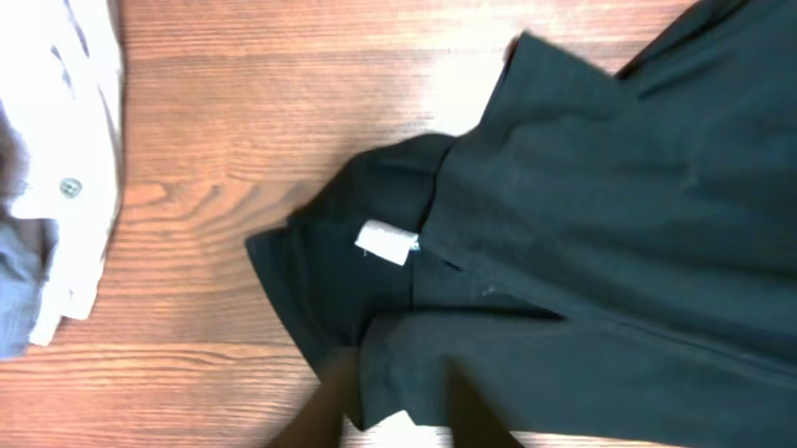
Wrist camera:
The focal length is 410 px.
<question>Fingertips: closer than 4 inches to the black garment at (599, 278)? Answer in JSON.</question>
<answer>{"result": false}</answer>
